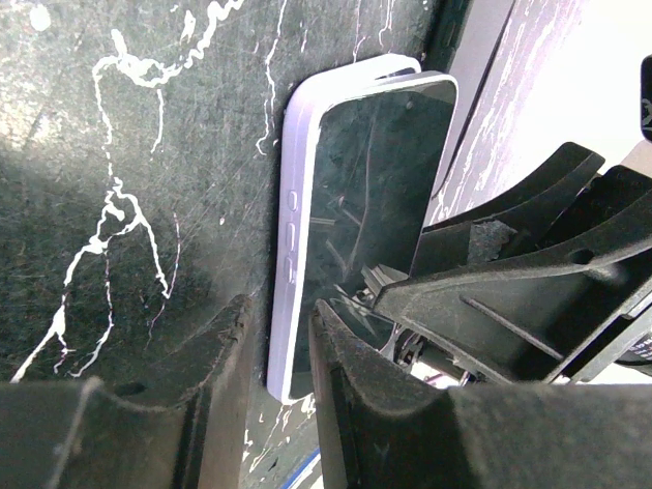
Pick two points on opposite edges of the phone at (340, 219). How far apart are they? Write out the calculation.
Physical size ≈ 15.2 cm
Opposite edges: (293, 401), (384, 56)
Size in pixels = sqrt((384 - 293)^2 + (401 - 56)^2) = 357 px
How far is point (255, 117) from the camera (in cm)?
12.4
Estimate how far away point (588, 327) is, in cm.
17.8
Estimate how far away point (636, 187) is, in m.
0.189
